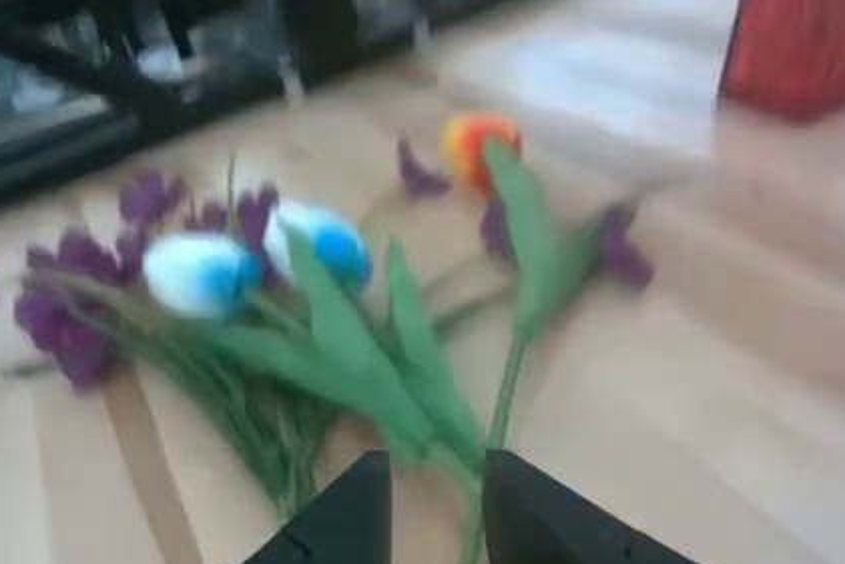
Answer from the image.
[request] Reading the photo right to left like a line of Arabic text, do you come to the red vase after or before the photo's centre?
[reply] before
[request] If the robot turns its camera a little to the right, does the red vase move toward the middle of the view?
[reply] yes
